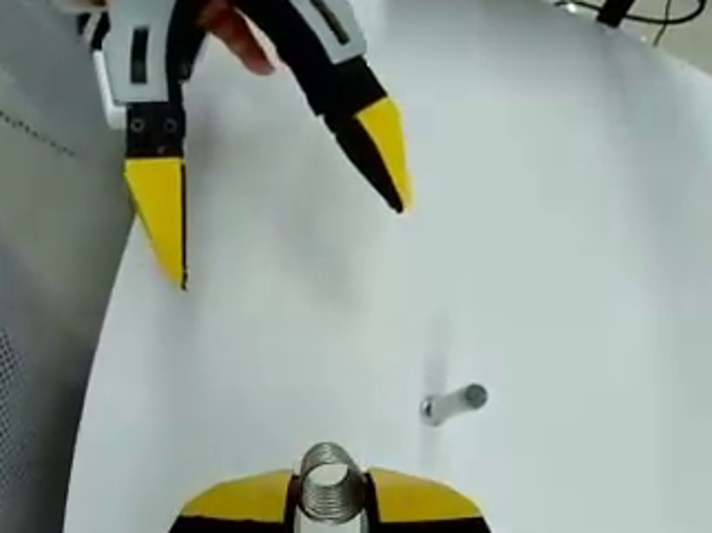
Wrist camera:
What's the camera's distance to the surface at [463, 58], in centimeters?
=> approximately 36.5 centimeters
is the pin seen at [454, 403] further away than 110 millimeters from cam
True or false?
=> true
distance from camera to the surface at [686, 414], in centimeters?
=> approximately 26.2 centimeters
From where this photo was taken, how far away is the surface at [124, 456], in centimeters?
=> approximately 20.7 centimeters
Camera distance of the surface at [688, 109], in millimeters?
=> approximately 411 millimeters
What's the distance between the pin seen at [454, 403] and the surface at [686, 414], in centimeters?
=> approximately 20.9 centimeters
